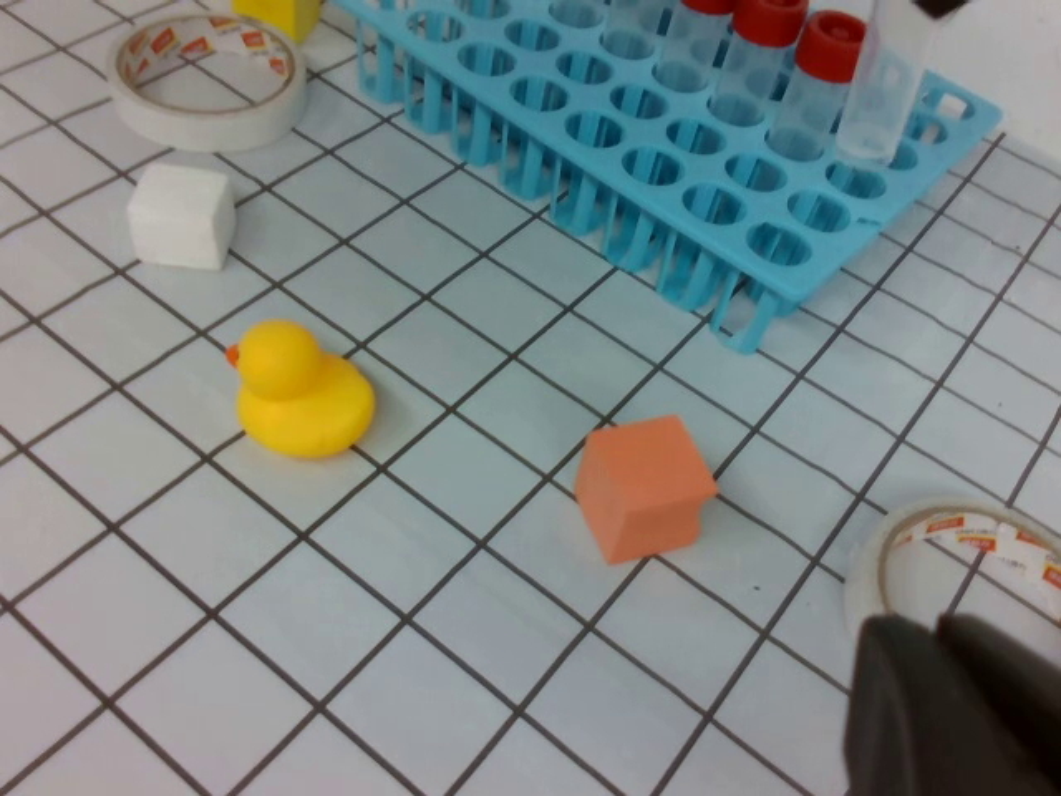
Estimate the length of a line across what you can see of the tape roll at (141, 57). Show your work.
Physical span ~ 9.0 cm
Edges: (108, 82), (304, 82)
Span in pixels = 304 - 108 = 196 px
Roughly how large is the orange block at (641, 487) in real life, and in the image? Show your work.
Physical span ~ 5.0 cm
Edges: (579, 503), (708, 471)
Span in pixels = sqrt((708 - 579)**2 + (503 - 471)**2) = 133 px
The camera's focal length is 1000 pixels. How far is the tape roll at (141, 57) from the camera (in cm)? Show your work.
Depth = focal length * physical span / span in pixels = 1000 * 9.0 / 196 = 45.9 cm
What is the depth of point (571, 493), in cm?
37.9
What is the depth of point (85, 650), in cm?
31.4
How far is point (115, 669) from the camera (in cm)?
31.2
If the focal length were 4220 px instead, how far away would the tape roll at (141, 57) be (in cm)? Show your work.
Depth = focal length * physical span / span in pixels = 4220 * 9.0 / 196 = 193.8 cm
